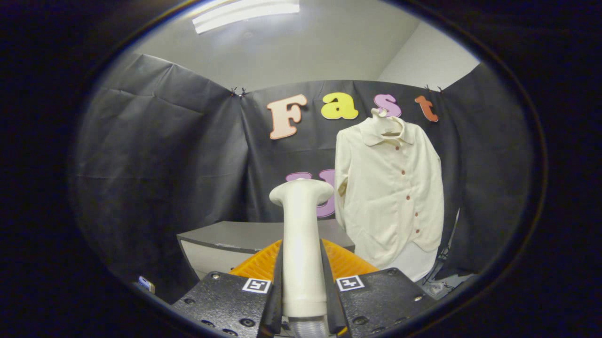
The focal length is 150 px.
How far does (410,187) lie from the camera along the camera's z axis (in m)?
0.445

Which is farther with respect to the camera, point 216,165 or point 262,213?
point 262,213

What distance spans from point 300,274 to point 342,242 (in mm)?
271

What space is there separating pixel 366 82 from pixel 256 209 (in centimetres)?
126.6

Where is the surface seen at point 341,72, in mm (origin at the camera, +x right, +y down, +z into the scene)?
(585, -1865, 1877)

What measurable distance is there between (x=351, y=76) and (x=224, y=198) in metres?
2.643

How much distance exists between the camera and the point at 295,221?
0.460 feet

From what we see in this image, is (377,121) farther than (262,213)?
No

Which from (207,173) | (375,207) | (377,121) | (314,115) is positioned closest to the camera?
(375,207)

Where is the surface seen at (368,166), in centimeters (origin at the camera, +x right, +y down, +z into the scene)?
(20.9, -3.3, 46.8)

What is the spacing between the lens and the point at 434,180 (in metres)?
0.442

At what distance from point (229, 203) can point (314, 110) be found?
78.6 cm

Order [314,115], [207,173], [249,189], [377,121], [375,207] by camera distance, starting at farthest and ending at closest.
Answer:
[314,115], [249,189], [207,173], [377,121], [375,207]

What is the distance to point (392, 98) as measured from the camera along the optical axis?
0.851 metres

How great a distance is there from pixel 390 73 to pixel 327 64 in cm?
99.5

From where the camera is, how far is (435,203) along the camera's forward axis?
1.376 feet

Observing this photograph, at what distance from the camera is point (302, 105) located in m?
0.894

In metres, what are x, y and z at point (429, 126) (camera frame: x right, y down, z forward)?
(0.929, -0.419, 0.802)

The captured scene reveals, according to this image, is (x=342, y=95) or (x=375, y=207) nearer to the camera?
(x=375, y=207)

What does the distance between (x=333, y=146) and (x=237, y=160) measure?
0.538 meters

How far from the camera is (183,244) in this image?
1.037 ft

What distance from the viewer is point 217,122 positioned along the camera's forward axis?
729mm

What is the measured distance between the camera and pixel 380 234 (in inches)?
16.17
